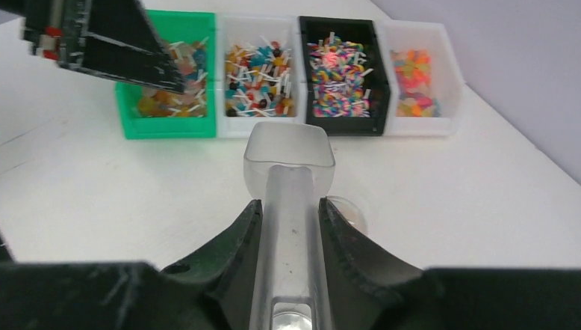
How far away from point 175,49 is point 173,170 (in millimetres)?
188

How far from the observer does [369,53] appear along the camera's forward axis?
509 mm

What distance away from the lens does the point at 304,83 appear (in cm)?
44.1

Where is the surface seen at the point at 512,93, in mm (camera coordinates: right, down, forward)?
(367, -118, 525)

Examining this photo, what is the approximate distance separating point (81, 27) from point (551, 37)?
0.55 m

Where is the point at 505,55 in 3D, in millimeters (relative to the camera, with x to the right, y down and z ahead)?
(338, -173, 501)

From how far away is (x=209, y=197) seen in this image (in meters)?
0.44

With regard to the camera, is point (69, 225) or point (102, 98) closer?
point (69, 225)

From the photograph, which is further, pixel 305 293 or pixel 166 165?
pixel 166 165

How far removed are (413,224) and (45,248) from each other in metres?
0.48

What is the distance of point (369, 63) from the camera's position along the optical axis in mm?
508

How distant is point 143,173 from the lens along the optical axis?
44.7 cm

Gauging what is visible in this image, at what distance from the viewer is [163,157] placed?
1.510 ft

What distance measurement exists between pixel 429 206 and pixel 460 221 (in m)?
0.05

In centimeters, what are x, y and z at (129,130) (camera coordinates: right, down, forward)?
(-21.4, -4.5, 42.9)

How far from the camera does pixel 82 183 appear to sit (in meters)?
0.43

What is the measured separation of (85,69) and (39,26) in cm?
3.7

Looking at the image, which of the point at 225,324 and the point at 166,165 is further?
the point at 166,165

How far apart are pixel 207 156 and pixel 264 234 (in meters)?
0.36

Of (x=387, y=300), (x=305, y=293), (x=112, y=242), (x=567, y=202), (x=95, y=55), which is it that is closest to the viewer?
(x=387, y=300)

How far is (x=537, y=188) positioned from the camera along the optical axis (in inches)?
19.97

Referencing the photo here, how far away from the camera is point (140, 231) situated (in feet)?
1.36

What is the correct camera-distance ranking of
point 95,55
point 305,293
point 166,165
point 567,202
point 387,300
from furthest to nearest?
point 567,202 → point 166,165 → point 95,55 → point 305,293 → point 387,300
